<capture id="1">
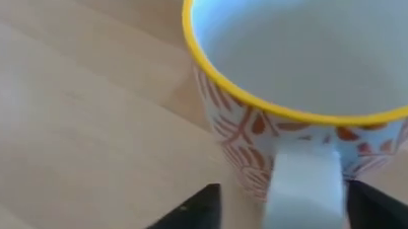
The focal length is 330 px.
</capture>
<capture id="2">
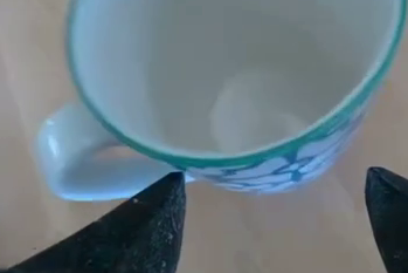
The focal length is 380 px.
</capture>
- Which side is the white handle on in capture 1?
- right
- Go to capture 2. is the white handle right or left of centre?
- left
